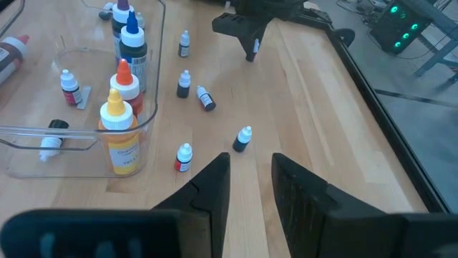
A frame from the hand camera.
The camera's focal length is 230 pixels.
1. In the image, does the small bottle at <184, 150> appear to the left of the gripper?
Yes
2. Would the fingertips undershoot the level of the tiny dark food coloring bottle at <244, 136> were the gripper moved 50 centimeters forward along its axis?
No
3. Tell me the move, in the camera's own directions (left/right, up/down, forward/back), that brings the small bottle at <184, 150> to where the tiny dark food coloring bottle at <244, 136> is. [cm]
7.2 centimeters to the right; 1.5 centimeters up; 4.7 centimeters forward
